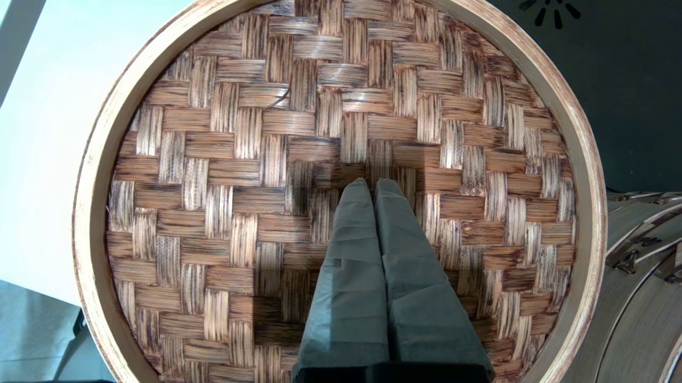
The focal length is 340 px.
Find the depth of the bamboo steamer lid located at 234,176. Answer in a sentence. Along the camera's viewing axis, the bamboo steamer lid located at 234,176 is 156 mm out.
Distance of the spot at 648,308 from the lens? Answer in a sentence. The image puts the spot at 648,308 at a depth of 174 mm.
Next: the spot at 88,226 or the spot at 510,366, which is closer to the camera? Answer in a sentence. In the depth comparison of the spot at 88,226 and the spot at 510,366, the closer one is the spot at 88,226.
